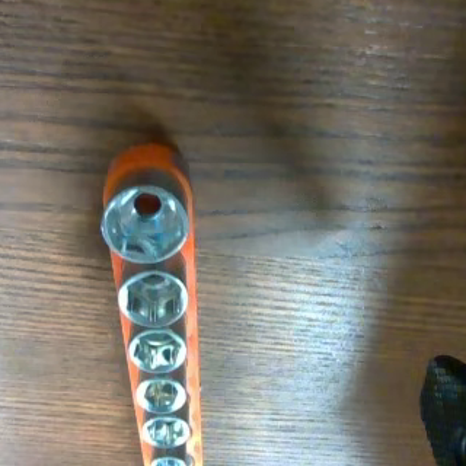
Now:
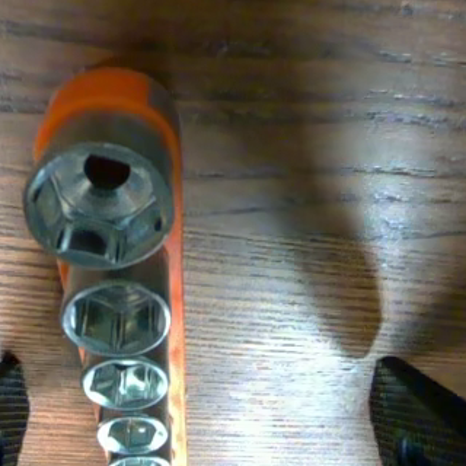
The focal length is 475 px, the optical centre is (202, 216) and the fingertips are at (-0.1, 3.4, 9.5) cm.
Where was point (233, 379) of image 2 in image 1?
[236, 374]
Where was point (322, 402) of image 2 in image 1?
[309, 397]
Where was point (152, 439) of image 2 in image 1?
[174, 399]
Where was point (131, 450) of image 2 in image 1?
[160, 410]
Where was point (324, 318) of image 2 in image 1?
[303, 320]
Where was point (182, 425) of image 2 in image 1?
[198, 405]
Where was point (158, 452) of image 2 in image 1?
[179, 412]
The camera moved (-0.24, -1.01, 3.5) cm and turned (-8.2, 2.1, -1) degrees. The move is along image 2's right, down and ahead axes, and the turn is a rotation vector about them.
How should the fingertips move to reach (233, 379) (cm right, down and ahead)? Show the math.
In image 1: (236, 374)
Lens distortion: small
Corrected for the turn = (236, 374) rotated by (8.2, -2.1, 1) degrees = (216, 302)
Shift in y = 302 − 379 = -77 px
Pixels from centre = 302 − 216 = 86 px
Depth = (focal length × move down − pixels from centre × move ahead) ÷ shift = (475 × (-1.01) − 86 × 3.5) ÷ (-77) = (-479.75 − 301) ÷ (-77) = -780.75 ÷ (-77) = 10.1 cm
Right of the camera = (x − centre x) × depth ÷ focal length = (233 − 202) × 10.1 ÷ 475 = 0.7 cm
Down from the camera = (y − centre y) × depth ÷ focal length = (379 − 216) × 10.1 ÷ 475 = 3.5 cm
Offset = (right, down, depth) − fingertips = (0.7, 3.5, 10.1) − (-0.1, 3.4, 9.5) = (0.8, 0.1, 0.6) cm
Is that point where the fingertips would close? yes
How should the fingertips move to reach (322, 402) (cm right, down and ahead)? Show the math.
In image 1: (309, 397)
Lens distortion: small
Corrected for the turn = (309, 397) rotated by (8.2, -2.1, 1) degrees = (284, 323)
Shift in y = 323 − 402 = -79 px
Pixels from centre = 323 − 216 = 107 px
Depth = (focal length × move down − pixels from centre × move ahead) ÷ shift = (475 × (-1.01) − 107 × 3.5) ÷ (-79) = (-479.75 − 374.5) ÷ (-79) = -854.25 ÷ (-79) = 10.8 cm
Right of the camera = (x − centre x) × depth ÷ focal length = (322 − 202) × 10.8 ÷ 475 = 2.7 cm
Down from the camera = (y − centre y) × depth ÷ focal length = (402 − 216) × 10.8 ÷ 475 = 4.2 cm
Offset = (right, down, depth) − fingertips = (2.7, 4.2, 10.8) − (-0.1, 3.4, 9.5) = (2.8, 0.8, 1.3) cm
Is that point where the fingertips would close? maybe
